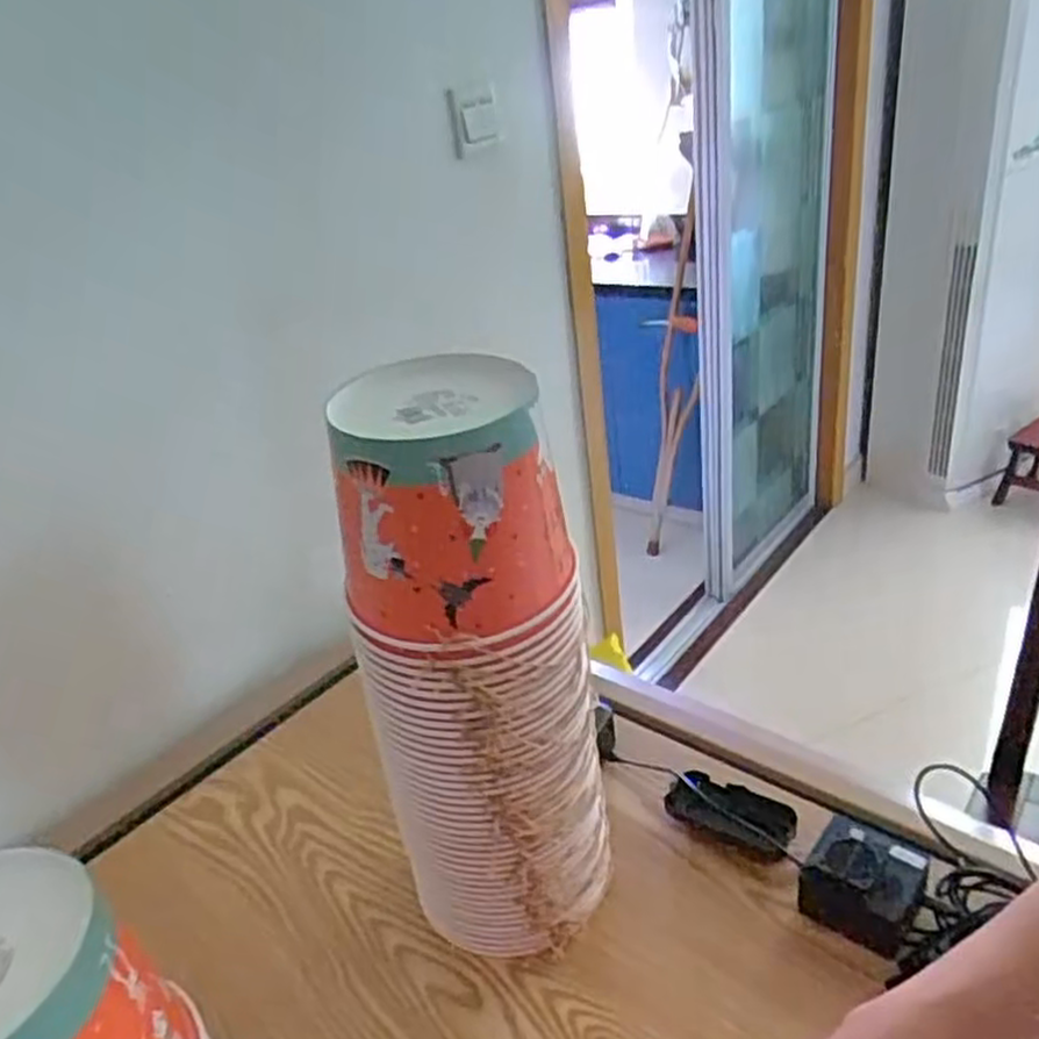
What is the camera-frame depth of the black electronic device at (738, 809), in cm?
72.9
